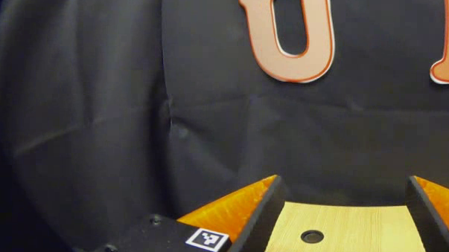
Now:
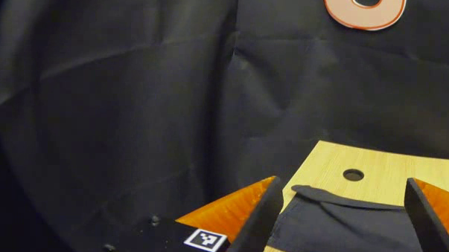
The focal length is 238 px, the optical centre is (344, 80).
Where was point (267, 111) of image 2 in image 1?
[220, 176]
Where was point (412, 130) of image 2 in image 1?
[373, 184]
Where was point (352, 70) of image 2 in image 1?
[291, 128]
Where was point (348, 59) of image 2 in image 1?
[285, 117]
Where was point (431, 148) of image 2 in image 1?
[400, 198]
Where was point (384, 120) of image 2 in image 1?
[339, 177]
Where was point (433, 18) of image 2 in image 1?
[370, 58]
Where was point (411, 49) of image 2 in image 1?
[350, 99]
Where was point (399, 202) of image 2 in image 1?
out of view
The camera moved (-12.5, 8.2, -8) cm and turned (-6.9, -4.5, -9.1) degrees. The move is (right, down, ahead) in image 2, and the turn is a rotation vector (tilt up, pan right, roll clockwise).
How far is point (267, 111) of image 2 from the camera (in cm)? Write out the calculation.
In image 1: (220, 176)
Lens distortion: too large to triangulate
Estimated depth ≈ 77.1 cm
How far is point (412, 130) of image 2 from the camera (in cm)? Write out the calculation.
In image 1: (373, 184)
Lens distortion: too large to triangulate
Estimated depth ≈ 67.5 cm
